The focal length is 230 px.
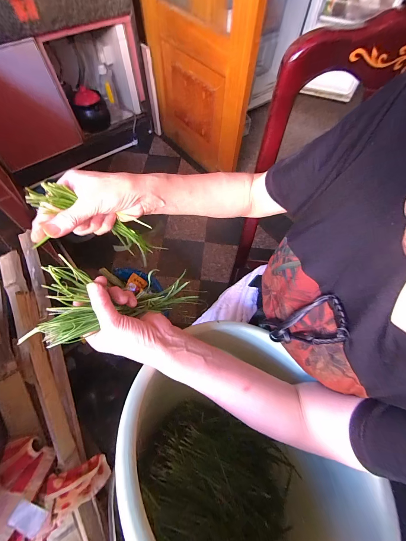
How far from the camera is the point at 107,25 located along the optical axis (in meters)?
1.16

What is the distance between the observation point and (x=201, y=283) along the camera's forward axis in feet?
3.82

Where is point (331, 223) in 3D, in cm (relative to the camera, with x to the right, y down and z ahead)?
(14.8, -5.5, 26.4)

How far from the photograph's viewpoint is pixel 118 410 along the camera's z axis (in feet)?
2.70

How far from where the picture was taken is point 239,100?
1.04 metres

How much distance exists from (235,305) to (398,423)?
0.34 m

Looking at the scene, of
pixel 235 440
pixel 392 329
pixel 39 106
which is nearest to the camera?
pixel 392 329

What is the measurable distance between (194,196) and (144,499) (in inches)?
19.13

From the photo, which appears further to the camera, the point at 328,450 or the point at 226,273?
the point at 226,273

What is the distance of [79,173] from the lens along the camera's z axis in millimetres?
276

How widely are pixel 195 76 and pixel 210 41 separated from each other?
0.546 feet

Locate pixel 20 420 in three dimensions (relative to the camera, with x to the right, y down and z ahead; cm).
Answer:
(-32.9, 27.1, 41.5)

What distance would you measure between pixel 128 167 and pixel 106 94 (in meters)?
0.44

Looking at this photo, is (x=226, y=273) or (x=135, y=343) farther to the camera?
(x=226, y=273)

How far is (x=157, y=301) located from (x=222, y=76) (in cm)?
119.2

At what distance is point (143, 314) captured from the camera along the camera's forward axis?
0.31m

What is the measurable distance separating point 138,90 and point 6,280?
5.169 ft

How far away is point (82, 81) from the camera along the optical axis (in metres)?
1.40

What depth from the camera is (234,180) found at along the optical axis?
393mm

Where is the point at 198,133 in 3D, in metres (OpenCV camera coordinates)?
(-0.025, -0.842, 1.404)

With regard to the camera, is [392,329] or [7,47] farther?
[7,47]

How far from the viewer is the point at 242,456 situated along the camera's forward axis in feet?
1.35

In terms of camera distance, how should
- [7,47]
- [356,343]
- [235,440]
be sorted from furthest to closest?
[7,47]
[235,440]
[356,343]
